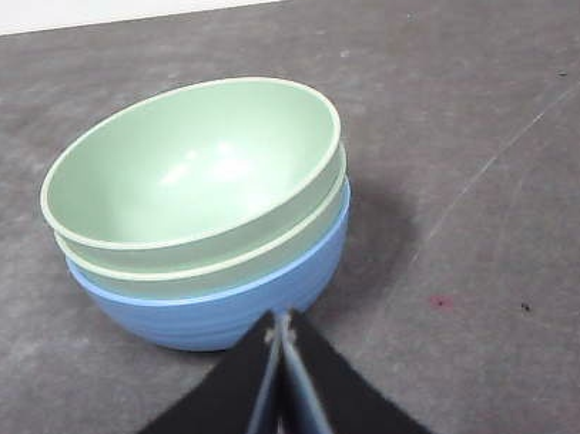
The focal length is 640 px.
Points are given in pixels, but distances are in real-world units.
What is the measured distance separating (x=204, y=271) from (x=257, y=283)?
0.023 metres

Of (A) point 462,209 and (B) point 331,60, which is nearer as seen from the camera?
(A) point 462,209

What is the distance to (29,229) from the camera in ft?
1.400

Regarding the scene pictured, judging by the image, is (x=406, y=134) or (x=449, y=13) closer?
(x=406, y=134)

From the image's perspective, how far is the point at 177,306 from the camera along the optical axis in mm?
251

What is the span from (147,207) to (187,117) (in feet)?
0.173

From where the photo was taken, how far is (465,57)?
1.745 feet

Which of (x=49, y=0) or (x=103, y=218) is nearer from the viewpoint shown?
(x=103, y=218)

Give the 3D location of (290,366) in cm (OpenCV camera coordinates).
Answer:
(0.0, 2.6, 11.0)

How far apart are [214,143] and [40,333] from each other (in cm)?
13.7

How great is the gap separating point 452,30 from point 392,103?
14.5cm

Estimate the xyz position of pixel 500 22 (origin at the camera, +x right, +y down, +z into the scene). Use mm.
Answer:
(190, -176, 580)

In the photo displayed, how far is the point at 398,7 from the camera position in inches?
26.13

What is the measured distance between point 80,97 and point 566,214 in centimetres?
45.4

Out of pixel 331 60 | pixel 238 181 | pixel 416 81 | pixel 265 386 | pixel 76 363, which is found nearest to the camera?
pixel 265 386

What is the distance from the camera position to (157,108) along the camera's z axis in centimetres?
33.6

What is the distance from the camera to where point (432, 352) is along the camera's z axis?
0.284 m

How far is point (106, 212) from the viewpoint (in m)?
0.320

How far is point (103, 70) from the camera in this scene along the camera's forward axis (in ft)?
2.176

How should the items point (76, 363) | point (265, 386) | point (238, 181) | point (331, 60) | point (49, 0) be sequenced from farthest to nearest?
point (49, 0) → point (331, 60) → point (238, 181) → point (76, 363) → point (265, 386)

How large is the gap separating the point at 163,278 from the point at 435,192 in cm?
19.6

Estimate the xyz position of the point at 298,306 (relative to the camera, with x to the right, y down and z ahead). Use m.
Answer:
(0.004, 0.039, 0.278)

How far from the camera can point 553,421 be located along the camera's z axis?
0.247 meters
